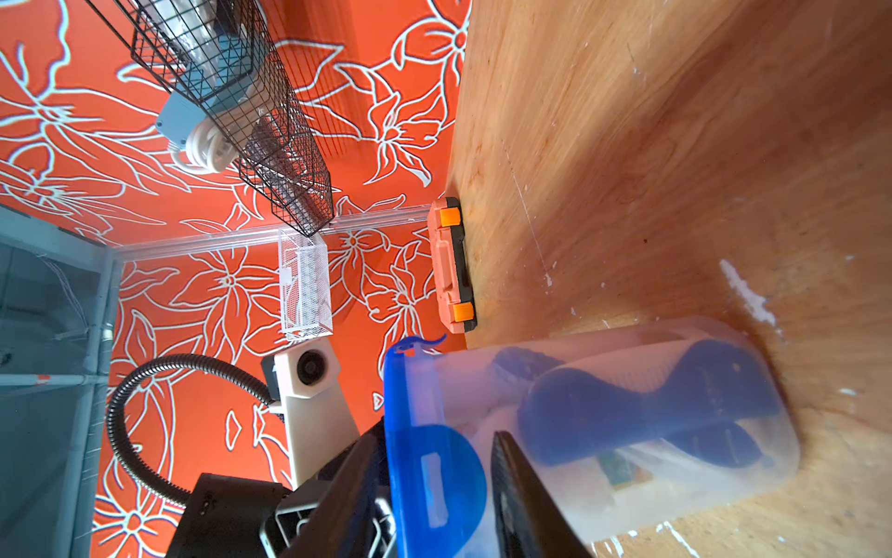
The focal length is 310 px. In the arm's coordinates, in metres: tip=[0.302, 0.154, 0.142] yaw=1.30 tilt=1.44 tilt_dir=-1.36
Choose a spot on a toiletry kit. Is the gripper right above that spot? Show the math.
Toiletry kit: at (641, 410)
Where the gripper would land: (448, 448)
Error right in the picture ≈ -0.003 m
Error up in the picture ≈ -0.009 m (as if seen from straight overhead; perspective puts the point's pixel above the landing spot)
Picture right, in the arm's axes = (cos(yaw), sin(yaw)) = (cos(1.30), sin(1.30)) = (0.267, 0.964)
Picture up, in the arm's axes = (-sin(yaw), cos(yaw)) = (-0.964, 0.267)
Move = error right · picture right + error up · picture up = -0.003 · (0.267, 0.964) + (-0.009) · (-0.964, 0.267) = (0.008, -0.005) m
Target = tip + move = (0.302, 0.154) + (0.008, -0.005) = (0.310, 0.149) m
Length of the move = √(0.008² + (-0.005)²) = 0.009 m
Lined up (within 0.02 m)? 0.009 < 0.02, so yes
